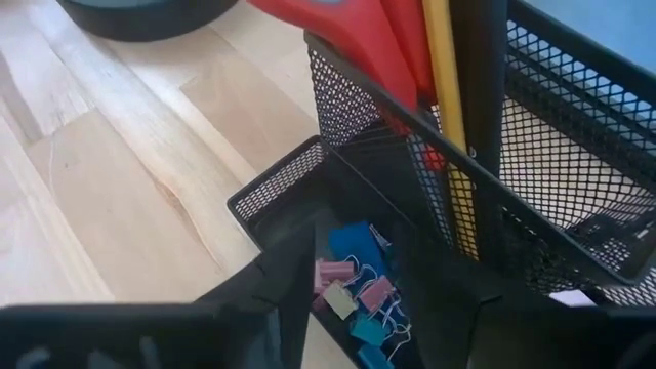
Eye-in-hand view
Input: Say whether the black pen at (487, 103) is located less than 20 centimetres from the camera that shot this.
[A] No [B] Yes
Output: B
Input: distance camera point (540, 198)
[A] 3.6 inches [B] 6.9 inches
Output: B
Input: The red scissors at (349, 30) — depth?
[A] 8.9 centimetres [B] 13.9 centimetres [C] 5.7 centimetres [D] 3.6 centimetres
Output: A
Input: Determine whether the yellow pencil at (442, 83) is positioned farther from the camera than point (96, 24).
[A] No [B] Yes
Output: A
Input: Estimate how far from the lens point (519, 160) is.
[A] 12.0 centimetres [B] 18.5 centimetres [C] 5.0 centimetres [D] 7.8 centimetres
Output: B
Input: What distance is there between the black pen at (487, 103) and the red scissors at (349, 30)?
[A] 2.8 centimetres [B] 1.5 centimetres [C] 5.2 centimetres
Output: C
